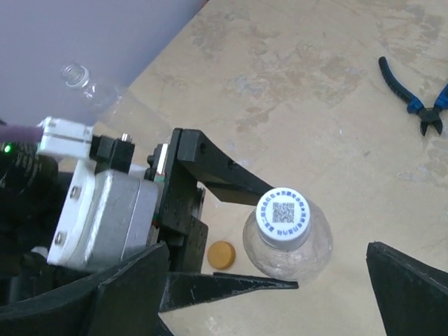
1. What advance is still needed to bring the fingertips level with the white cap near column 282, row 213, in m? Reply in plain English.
The white cap near column 282, row 213 lies ahead of the gripper tips, along the gripper axis, by 0.034m.
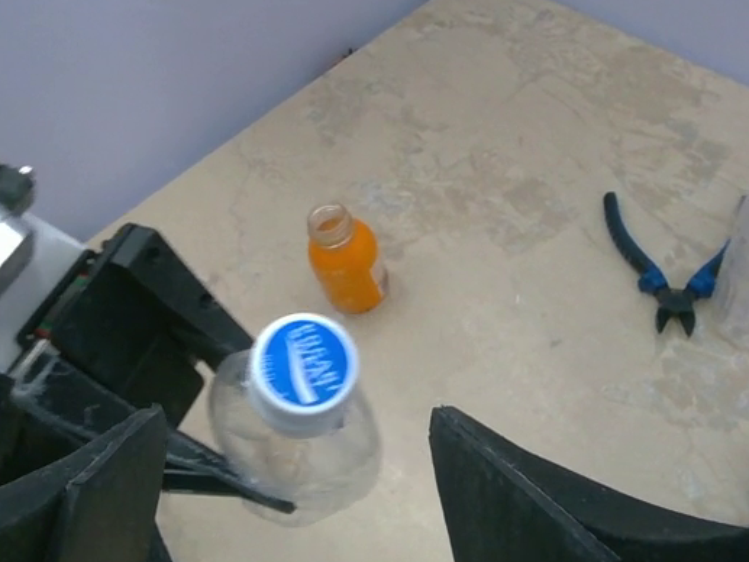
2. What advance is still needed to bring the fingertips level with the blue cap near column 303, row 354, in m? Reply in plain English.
The blue cap near column 303, row 354 lies ahead of the gripper tips, along the gripper axis, by 0.030m.
